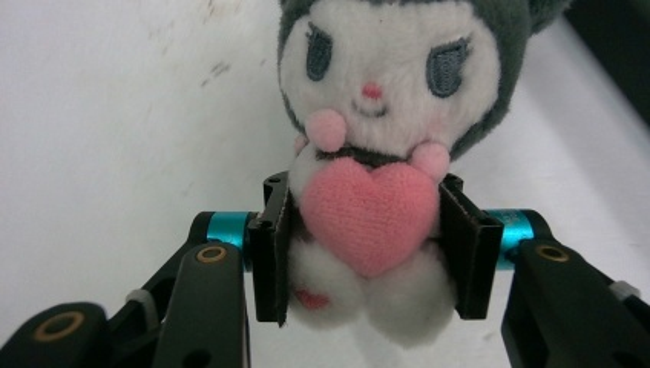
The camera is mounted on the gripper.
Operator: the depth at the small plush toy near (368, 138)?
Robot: approx. 0.063 m
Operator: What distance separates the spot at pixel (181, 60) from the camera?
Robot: approx. 0.161 m
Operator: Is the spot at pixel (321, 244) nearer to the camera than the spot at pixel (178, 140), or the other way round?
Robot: the spot at pixel (321, 244)
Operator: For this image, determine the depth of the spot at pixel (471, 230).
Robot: approx. 0.070 m
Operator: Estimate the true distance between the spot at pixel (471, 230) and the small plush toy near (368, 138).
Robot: approx. 0.030 m
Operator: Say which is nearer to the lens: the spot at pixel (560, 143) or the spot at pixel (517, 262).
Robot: the spot at pixel (517, 262)
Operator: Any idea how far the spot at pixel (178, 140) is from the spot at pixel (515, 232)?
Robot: approx. 0.142 m
